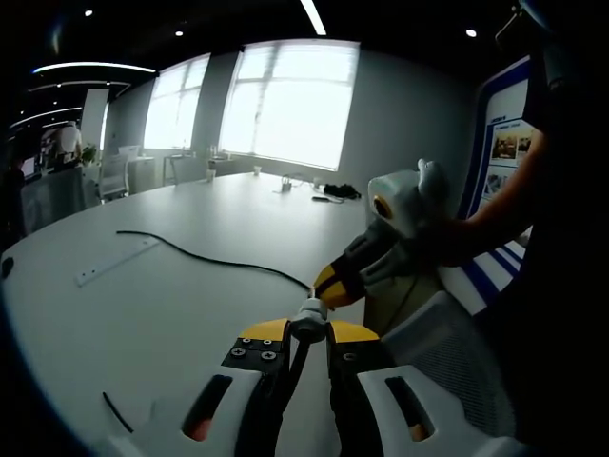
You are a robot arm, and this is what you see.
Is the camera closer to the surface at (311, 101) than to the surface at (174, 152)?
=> Yep
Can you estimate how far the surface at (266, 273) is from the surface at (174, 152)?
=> Approximately 3.82 m.
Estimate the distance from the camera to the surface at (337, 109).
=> 2.13 m or so.
